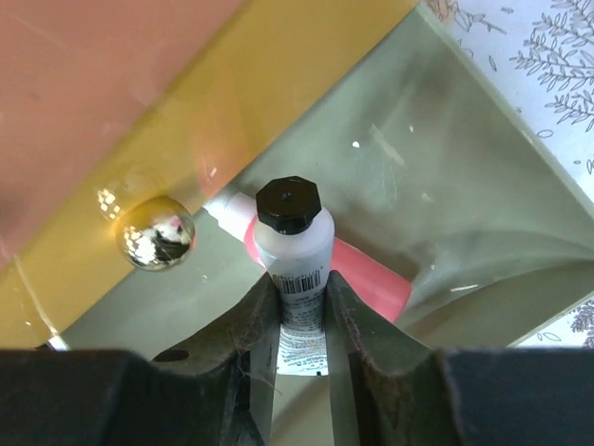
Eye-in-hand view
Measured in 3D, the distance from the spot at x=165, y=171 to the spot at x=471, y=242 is 163 millimetres.
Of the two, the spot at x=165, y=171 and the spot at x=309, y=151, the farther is the spot at x=309, y=151.
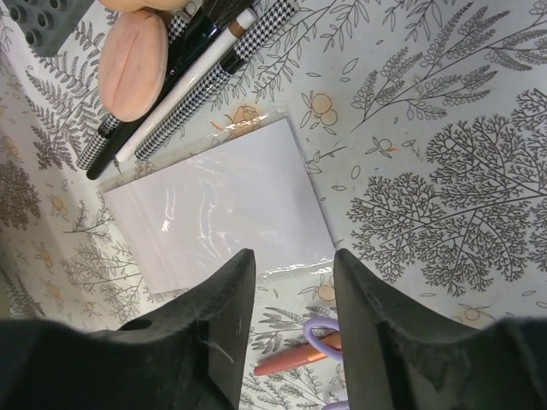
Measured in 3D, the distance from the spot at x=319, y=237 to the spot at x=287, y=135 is 58 millimetres.
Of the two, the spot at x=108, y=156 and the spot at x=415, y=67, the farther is the spot at x=108, y=156.
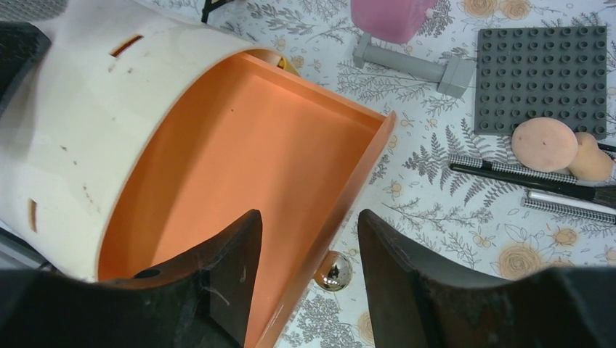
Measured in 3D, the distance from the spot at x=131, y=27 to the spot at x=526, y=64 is 395 millimetres.
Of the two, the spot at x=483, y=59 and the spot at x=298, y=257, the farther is the spot at x=483, y=59.
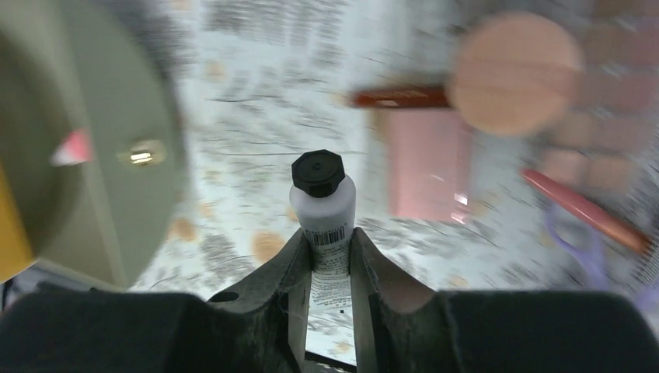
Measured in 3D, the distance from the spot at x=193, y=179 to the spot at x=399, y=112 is 209 millimetres.
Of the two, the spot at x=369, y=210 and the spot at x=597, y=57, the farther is the spot at x=369, y=210.
